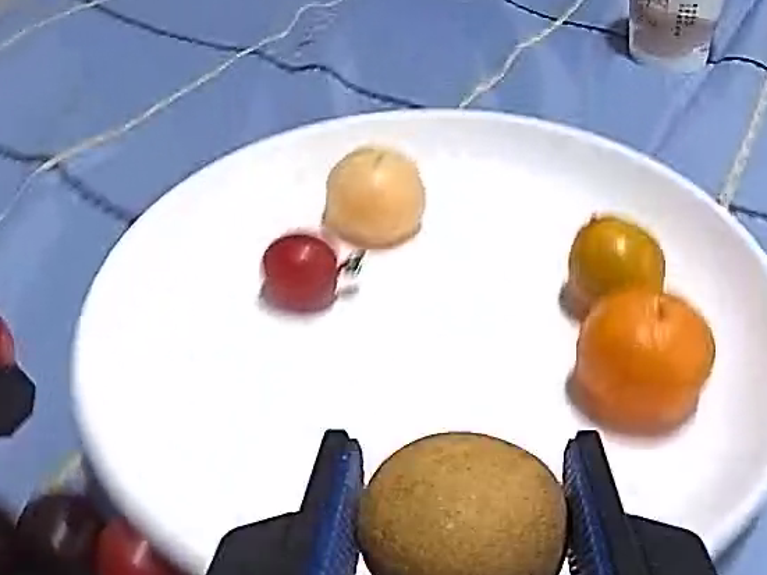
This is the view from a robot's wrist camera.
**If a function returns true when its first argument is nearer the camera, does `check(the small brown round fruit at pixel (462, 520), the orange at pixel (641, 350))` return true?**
yes

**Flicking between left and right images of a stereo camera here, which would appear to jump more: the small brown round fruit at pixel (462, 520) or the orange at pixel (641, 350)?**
the small brown round fruit

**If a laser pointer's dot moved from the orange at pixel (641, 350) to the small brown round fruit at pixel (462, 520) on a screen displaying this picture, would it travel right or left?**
left

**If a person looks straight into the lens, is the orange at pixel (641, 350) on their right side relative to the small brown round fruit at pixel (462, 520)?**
no

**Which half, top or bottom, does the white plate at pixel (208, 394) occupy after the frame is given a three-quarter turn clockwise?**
bottom

